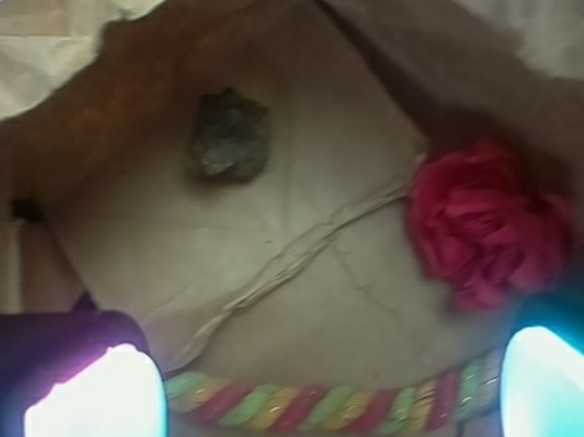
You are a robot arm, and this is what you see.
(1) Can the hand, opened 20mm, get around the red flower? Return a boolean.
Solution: False
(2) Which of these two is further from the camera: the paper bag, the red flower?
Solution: The paper bag
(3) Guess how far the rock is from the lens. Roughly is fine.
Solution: 189mm
